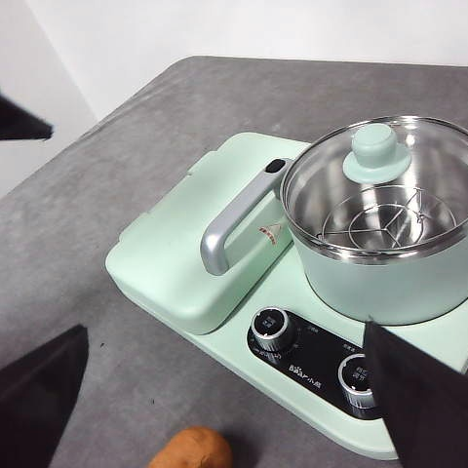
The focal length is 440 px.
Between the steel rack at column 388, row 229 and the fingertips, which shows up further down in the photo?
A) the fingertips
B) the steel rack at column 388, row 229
A) the fingertips
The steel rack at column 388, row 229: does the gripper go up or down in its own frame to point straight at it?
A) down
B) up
A) down
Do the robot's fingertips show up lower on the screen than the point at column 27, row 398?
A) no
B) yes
A) no
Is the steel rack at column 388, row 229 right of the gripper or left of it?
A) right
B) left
A) right
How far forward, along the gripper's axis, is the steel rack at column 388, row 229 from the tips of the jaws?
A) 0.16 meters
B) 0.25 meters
B) 0.25 meters
